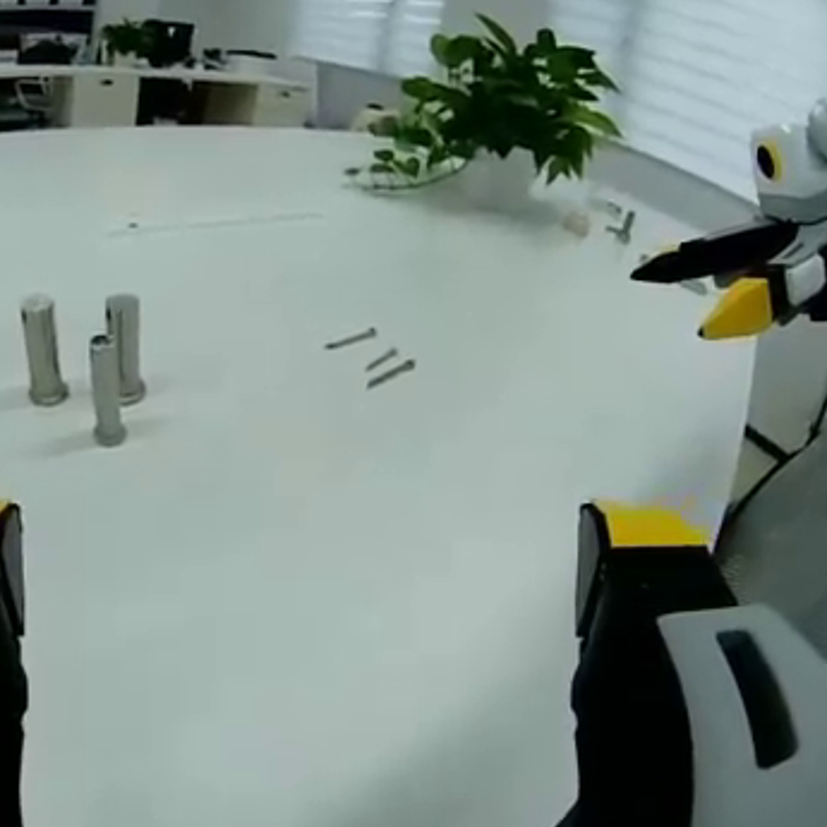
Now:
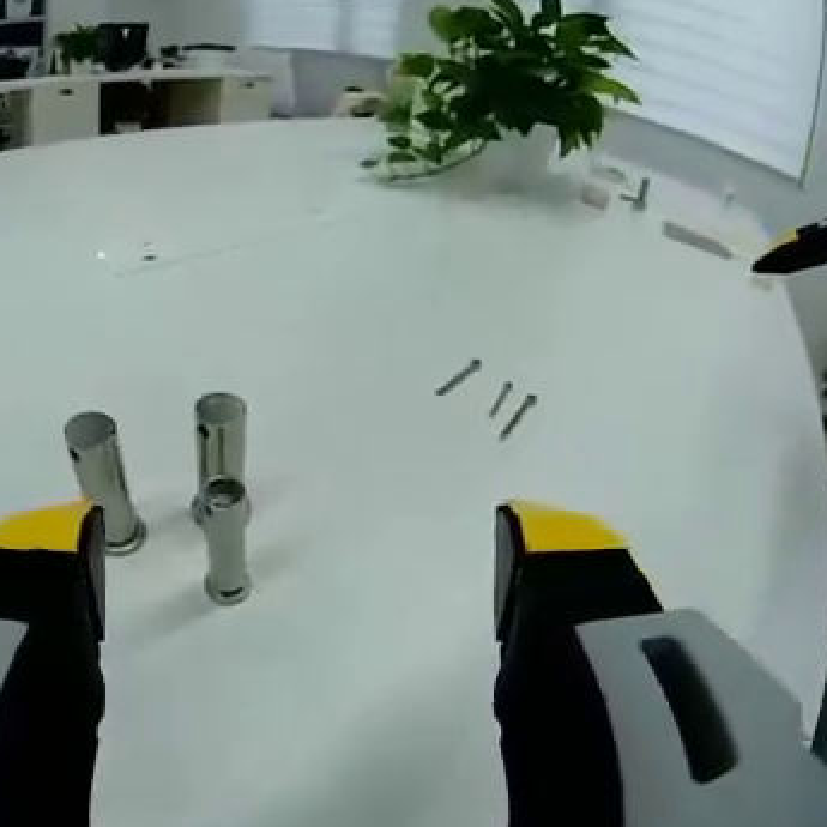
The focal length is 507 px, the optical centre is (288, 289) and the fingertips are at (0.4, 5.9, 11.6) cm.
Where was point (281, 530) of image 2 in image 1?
[161, 411]
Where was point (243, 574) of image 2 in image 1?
[117, 423]
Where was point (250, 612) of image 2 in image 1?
[120, 455]
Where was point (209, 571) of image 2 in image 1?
[97, 424]
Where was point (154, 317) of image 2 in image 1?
[122, 269]
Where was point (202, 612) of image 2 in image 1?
[85, 447]
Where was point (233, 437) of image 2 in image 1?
[127, 326]
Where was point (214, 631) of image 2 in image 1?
[91, 461]
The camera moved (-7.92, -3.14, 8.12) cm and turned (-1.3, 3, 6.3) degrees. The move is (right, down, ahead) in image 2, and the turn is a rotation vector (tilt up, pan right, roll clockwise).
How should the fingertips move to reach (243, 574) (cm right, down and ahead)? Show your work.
Match in image 1: (117, 423)
Lens distortion: too large to triangulate
Estimated depth ≈ 16.9 cm
Right of the camera ≈ -1.7 cm
Down from the camera ≈ 10.7 cm
Offset = (right, down, depth) - fingertips = (-1.7, 10.7, 16.9) - (0.4, 5.9, 11.6) = (-2.1, 4.8, 5.3) cm
Would closing now pinch that exact spot? no
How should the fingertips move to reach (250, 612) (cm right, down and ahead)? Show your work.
Match in image 1: (120, 455)
Lens distortion: too large to triangulate
Estimated depth ≈ 16.7 cm
Right of the camera ≈ -1.5 cm
Down from the camera ≈ 12.5 cm
Offset = (right, down, depth) - fingertips = (-1.5, 12.5, 16.7) - (0.4, 5.9, 11.6) = (-1.9, 6.6, 5.1) cm
Would closing now pinch that exact spot? no
